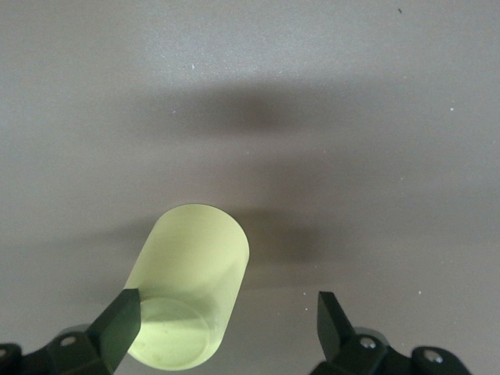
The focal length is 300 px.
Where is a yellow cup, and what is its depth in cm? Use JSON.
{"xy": [188, 271], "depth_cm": 15.4}
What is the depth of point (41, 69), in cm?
19.0
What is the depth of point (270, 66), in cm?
18.6
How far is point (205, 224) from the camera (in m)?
0.20
